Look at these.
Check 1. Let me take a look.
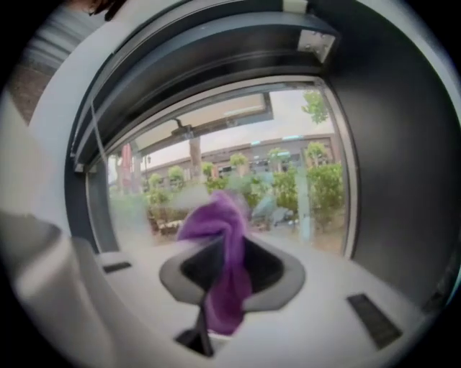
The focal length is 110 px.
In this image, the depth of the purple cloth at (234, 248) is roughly 0.10 m.
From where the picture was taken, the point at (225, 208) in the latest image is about 0.11 m away.
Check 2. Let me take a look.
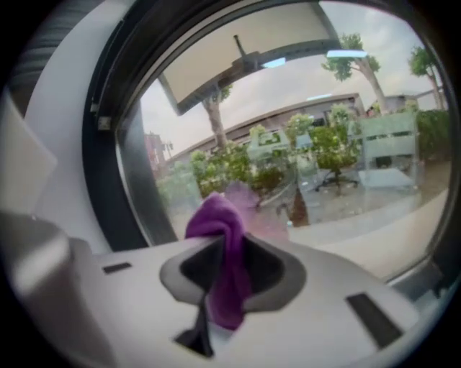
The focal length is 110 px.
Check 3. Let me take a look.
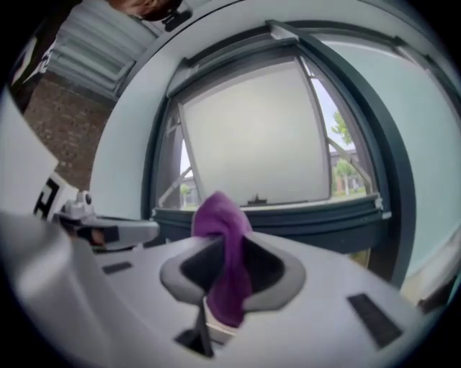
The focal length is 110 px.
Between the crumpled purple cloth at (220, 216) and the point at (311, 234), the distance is 0.21 m.
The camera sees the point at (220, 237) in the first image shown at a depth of 0.10 m.
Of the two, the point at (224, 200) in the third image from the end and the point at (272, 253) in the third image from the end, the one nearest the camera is the point at (272, 253) in the third image from the end.
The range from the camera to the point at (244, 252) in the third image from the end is 0.09 m.
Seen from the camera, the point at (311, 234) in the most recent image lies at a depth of 0.19 m.
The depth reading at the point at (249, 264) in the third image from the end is 0.09 m.
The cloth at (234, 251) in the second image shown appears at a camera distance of 0.10 m.
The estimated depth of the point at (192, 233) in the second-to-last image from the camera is 0.10 m.
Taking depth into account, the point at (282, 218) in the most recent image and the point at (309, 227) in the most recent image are 0.06 m apart.
